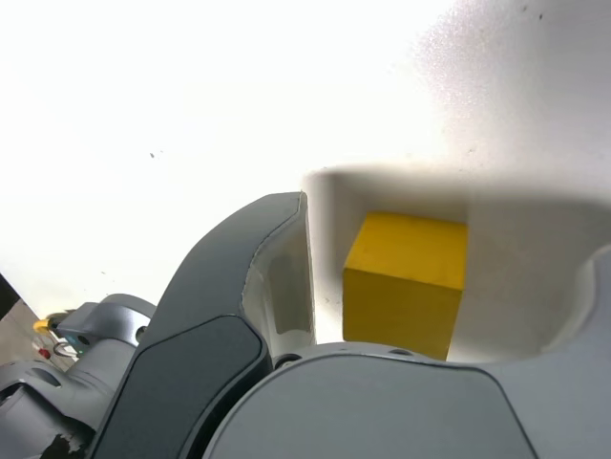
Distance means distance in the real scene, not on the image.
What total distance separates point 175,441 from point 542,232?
0.14m

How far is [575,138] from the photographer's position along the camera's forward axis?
0.12 meters

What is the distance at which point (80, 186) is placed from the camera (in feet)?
0.75

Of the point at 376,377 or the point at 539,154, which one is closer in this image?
the point at 376,377

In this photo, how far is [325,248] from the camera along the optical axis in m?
0.18

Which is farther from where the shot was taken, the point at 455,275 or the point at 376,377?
the point at 455,275

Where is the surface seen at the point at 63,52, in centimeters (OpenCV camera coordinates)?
(-11.4, -8.5, 17.7)

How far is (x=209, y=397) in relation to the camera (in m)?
0.06

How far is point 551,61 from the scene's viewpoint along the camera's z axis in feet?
0.36

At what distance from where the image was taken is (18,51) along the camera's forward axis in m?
0.19

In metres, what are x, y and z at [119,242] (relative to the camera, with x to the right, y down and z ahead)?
(-0.121, 0.008, 0.246)

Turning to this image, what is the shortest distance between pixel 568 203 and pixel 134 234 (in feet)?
0.74

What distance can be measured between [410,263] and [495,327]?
0.07 meters

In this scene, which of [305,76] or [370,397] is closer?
[370,397]

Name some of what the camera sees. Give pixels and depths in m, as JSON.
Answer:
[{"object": "yellow cube", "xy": [408, 282], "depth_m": 0.124}]

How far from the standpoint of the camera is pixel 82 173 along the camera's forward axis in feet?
0.73

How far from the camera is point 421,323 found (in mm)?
129

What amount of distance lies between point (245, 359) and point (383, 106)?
0.341ft
